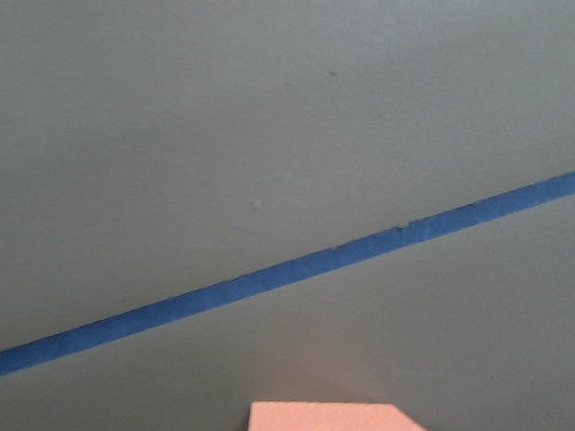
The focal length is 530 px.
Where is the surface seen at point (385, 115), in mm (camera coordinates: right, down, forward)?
(45, -46, 249)

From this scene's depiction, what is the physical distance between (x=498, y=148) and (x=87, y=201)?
0.616 feet

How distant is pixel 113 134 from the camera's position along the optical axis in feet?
0.785

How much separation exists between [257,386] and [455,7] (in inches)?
7.85

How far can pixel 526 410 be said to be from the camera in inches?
9.11

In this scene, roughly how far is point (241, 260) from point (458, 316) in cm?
9.9

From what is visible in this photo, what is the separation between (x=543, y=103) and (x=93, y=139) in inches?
8.21

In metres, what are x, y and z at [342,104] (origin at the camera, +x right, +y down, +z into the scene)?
(0.025, -0.051, 0.248)

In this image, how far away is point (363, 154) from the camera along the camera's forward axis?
245 millimetres

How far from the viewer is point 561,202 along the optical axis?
0.247 m

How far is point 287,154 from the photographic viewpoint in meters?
0.243

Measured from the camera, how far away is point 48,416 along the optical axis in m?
0.219

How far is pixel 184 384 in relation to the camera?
22.4cm

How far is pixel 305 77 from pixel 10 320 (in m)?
0.168

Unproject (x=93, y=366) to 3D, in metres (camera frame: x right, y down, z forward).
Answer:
(-0.082, 0.064, 0.223)

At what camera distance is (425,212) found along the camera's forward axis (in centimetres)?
24.2

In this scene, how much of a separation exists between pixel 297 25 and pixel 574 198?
0.152m

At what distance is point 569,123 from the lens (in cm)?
25.4
